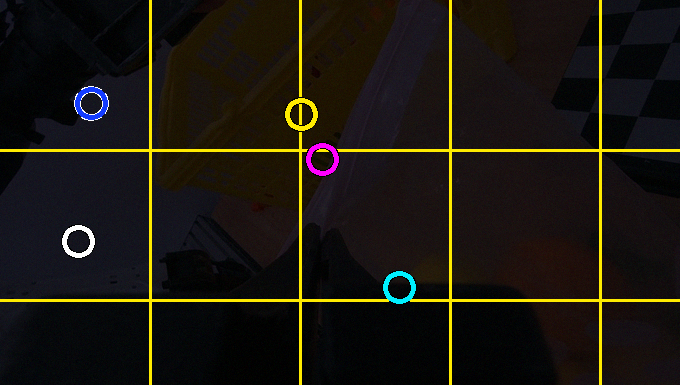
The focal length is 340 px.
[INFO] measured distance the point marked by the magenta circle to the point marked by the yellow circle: 0.090 m.
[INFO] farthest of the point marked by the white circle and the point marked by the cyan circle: The point marked by the white circle.
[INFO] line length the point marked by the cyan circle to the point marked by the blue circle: 0.781 m.
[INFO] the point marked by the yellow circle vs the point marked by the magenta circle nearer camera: The point marked by the yellow circle.
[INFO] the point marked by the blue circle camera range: 0.637 m.
